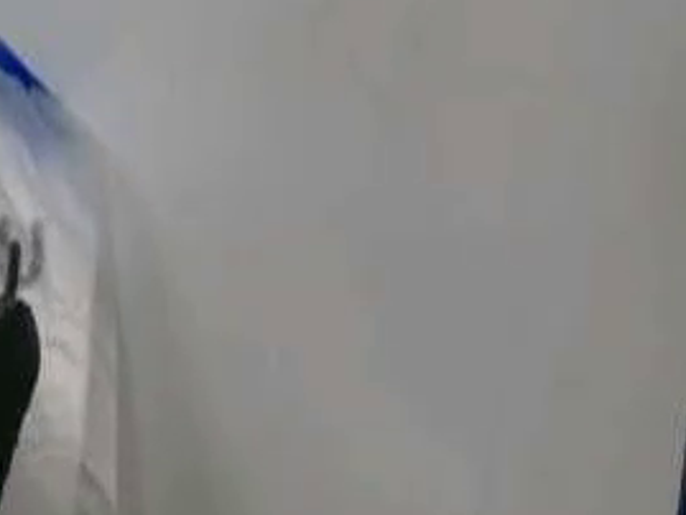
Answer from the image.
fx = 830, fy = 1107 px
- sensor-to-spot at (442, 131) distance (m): 0.494
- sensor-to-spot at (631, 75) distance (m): 0.503
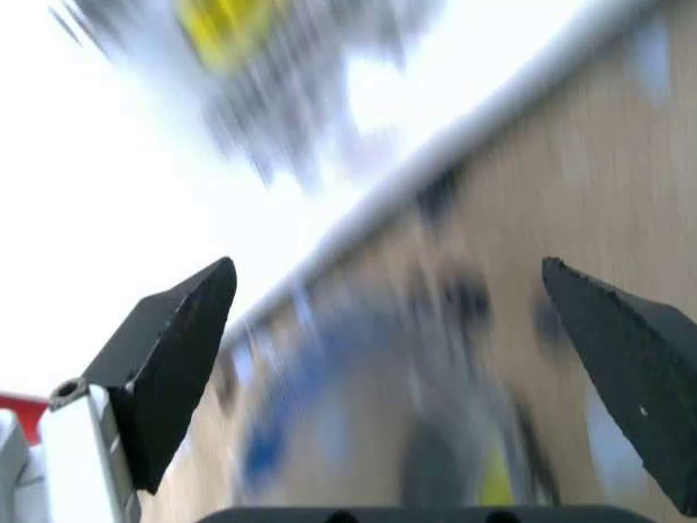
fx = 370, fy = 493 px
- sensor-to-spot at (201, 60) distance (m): 0.350
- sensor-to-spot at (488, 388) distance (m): 0.445
